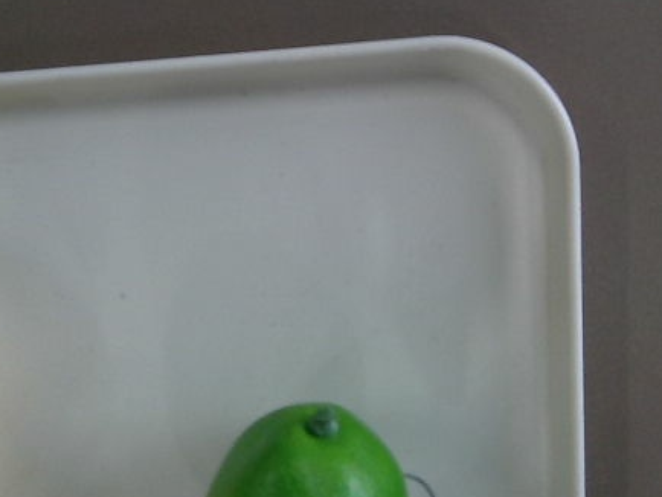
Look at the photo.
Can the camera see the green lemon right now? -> Yes
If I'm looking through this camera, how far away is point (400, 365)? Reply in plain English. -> Point (400, 365) has a depth from the camera of 20.1 centimetres.
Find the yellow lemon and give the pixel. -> This image doesn't seem to have a yellow lemon in it.
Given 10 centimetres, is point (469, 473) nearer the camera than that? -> No
